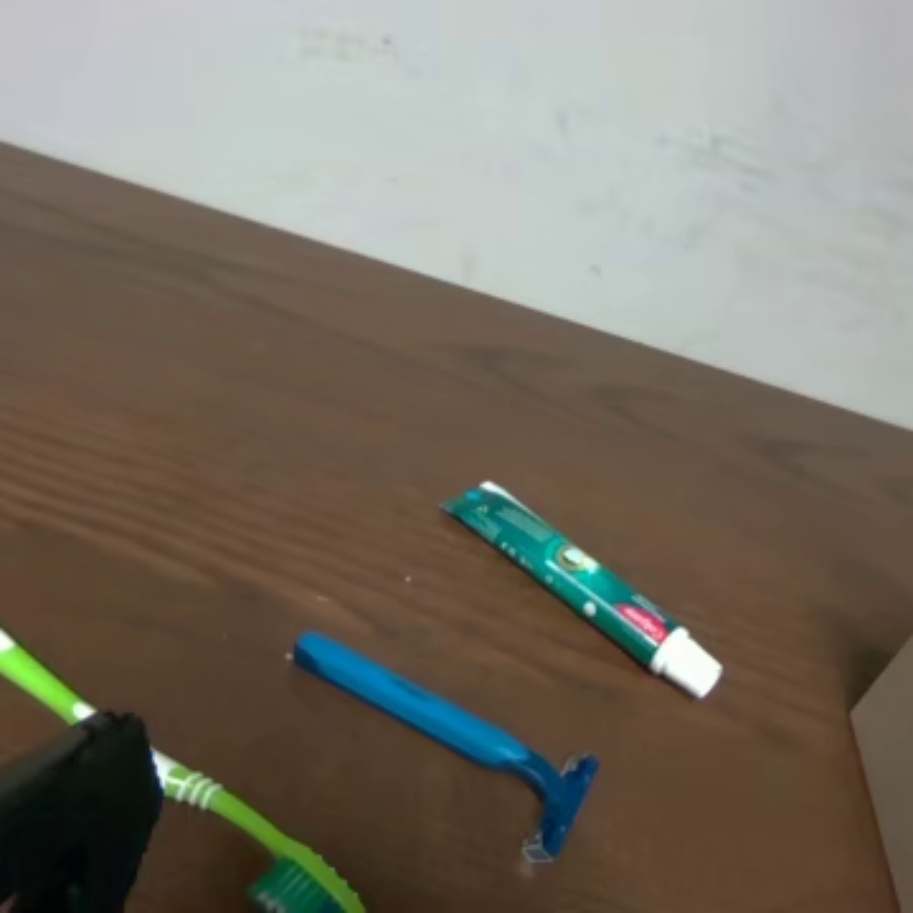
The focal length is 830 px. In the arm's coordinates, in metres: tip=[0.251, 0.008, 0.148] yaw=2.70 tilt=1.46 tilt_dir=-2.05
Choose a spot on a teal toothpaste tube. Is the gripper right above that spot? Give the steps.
Teal toothpaste tube: pixel (612, 607)
Spot straight below the gripper: below the image
Gap right in the image ≈ 0.081 m
Gap up in the image ≈ 0.191 m
Image right, in the arm's axes = (cos(yaw), sin(yaw)) = (cos(2.70), sin(2.70)) = (-0.904, 0.427)
Image up, in the arm's axes = (-sin(yaw), cos(yaw)) = (-0.427, -0.904)
Move = gap right × image right + gap up × image up = 0.081 × (-0.904, 0.427) + 0.191 × (-0.427, -0.904) = (-0.155, -0.138) m
Goal = tip + move = (0.251, 0.008) + (-0.155, -0.138) = (0.096, -0.130) m
Length of the move = √((-0.155)² + (-0.138)²) = 0.208 m
Lined up (within 0.02 m)? 0.208 ≥ 0.02, so no
